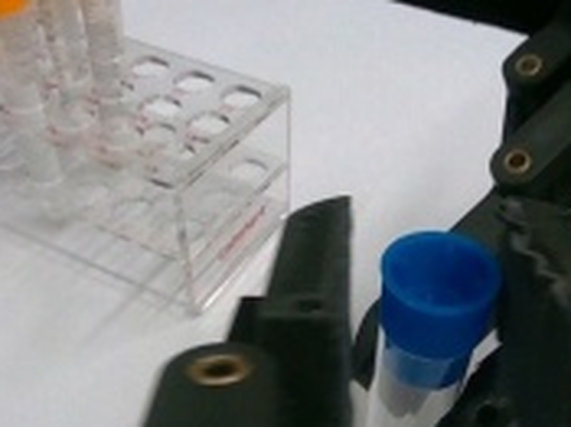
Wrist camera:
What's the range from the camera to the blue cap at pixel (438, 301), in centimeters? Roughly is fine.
10
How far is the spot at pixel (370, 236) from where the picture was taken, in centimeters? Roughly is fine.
34
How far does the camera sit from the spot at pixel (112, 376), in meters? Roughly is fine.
0.28
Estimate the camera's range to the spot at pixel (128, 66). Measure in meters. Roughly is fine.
0.33
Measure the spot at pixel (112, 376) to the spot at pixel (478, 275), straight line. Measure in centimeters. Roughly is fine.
21
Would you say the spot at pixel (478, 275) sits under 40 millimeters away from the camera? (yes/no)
no
